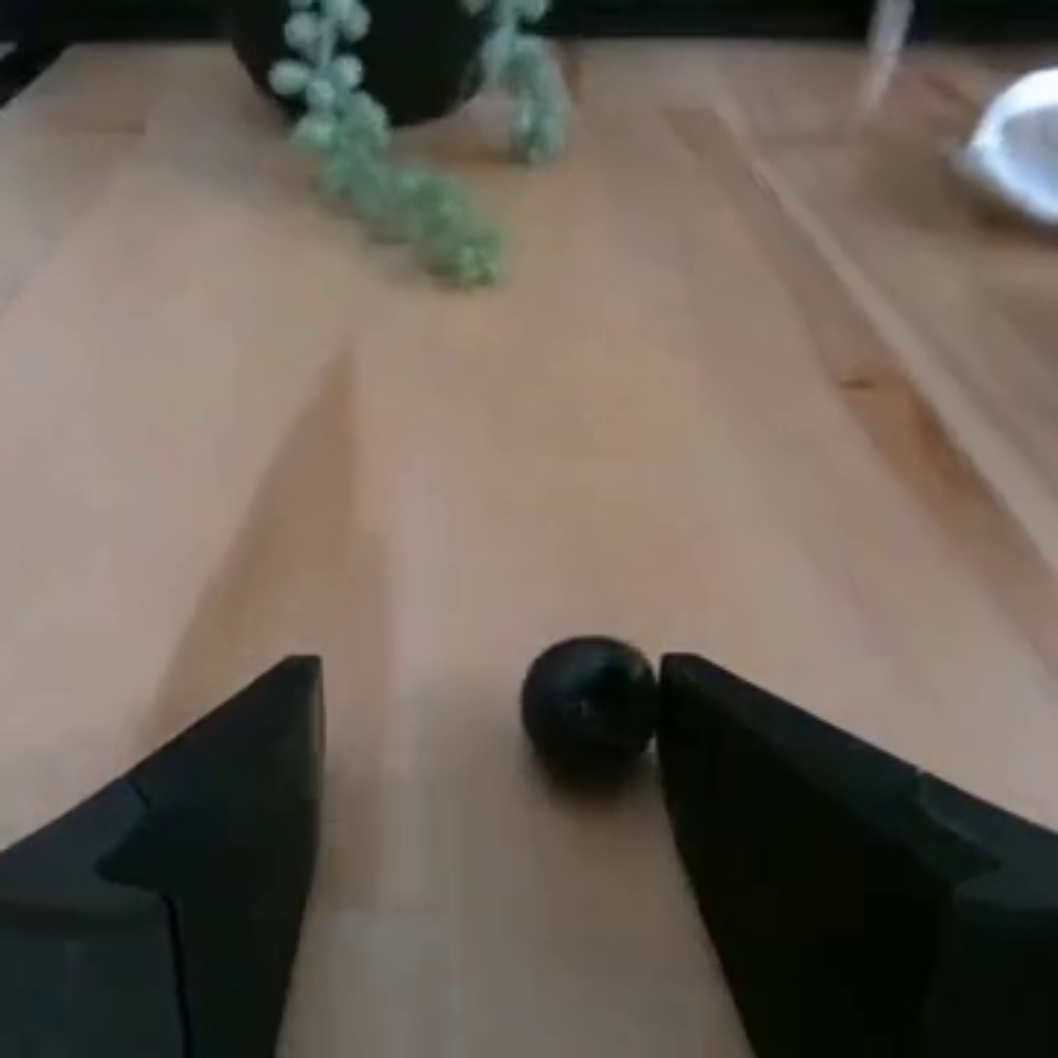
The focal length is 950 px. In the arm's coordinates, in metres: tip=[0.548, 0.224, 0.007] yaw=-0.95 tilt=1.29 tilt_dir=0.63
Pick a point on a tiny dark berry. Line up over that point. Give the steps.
Tiny dark berry: pixel (589, 706)
Going straight down, the gripper lands at: (505, 698)
Offset right in the picture ≈ 0.009 m
Offset up in the picture ≈ -0.005 m
Picture right, in the arm's axes = (cos(yaw), sin(yaw)) = (cos(-0.95), sin(-0.95)) = (0.582, -0.813)
Picture up, in the arm's axes = (-sin(yaw), cos(yaw)) = (0.813, 0.582)
Move = offset right × picture right + offset up × picture up = 0.009 × (0.582, -0.813) + (-0.005) × (0.813, 0.582) = (0.001, -0.010) m
Target = tip + move = (0.548, 0.224) + (0.001, -0.010) = (0.549, 0.214) m
Length of the move = √(0.001² + (-0.010)²) = 0.010 m
Already lined up (within 0.02 m)? 0.010 < 0.02, so yes
